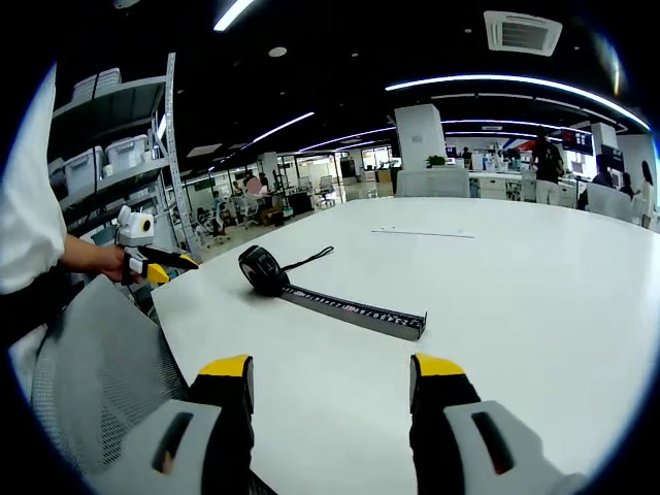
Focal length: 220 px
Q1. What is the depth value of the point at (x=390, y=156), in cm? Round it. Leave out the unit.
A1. 504

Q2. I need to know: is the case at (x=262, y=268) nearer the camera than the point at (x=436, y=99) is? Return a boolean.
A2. true

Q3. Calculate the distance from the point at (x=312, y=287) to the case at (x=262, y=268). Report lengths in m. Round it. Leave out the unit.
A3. 0.10

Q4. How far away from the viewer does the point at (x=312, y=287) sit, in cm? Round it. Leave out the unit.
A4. 39

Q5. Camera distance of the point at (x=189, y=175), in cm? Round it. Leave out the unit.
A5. 461

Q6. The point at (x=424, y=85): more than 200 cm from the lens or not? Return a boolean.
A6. true

